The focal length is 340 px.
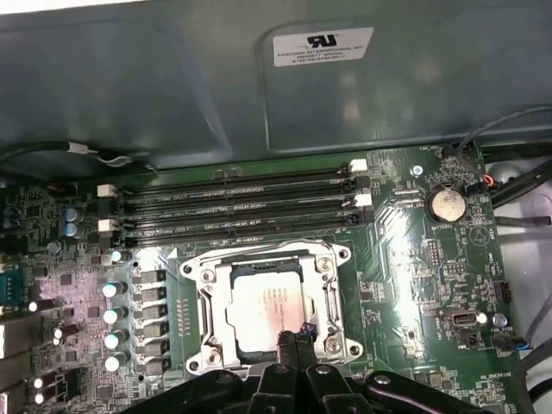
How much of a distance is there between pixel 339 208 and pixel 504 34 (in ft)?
0.391

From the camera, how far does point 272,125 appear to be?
6.71 inches

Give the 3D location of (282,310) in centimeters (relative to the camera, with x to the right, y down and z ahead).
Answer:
(0.4, 5.8, 19.9)

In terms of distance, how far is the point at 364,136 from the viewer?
20.0 centimetres

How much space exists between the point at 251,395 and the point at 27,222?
7.69 inches

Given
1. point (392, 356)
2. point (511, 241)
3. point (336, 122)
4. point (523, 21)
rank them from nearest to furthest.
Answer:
point (523, 21), point (336, 122), point (392, 356), point (511, 241)

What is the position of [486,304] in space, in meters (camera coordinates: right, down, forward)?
(0.129, 0.056, 0.206)

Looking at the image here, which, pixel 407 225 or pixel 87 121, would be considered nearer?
pixel 87 121

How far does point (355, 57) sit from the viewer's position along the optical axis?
11.6 cm

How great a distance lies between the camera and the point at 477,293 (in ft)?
0.679

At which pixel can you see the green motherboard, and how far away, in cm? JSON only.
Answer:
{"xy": [406, 275], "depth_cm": 20.9}

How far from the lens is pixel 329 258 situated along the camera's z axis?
0.672ft

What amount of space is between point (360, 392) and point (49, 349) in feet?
0.637

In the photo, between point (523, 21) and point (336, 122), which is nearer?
point (523, 21)

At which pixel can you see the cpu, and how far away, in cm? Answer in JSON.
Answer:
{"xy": [258, 308], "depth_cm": 19.9}

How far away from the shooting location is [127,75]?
0.115 m

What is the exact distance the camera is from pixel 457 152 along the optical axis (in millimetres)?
211

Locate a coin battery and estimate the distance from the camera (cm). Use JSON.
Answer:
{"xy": [446, 203], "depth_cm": 20.8}

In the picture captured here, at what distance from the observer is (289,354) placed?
13.2cm

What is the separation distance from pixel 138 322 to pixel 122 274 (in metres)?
0.031

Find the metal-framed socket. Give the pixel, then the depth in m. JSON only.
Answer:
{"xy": [204, 277], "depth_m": 0.206}
